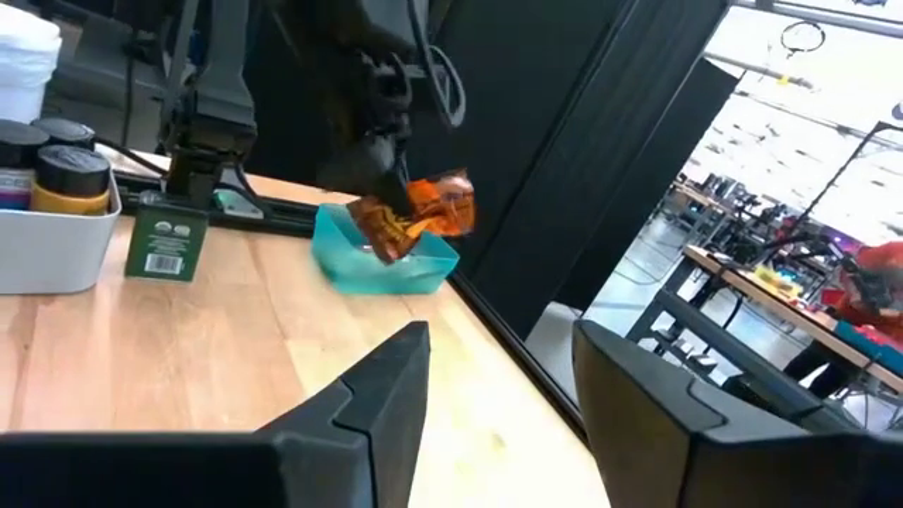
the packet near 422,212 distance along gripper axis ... 12.8 inches
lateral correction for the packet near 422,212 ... Left
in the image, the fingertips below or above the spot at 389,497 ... Above
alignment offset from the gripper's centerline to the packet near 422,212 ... Left: 1.7 inches, down: 2.3 inches
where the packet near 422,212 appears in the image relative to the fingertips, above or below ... Above
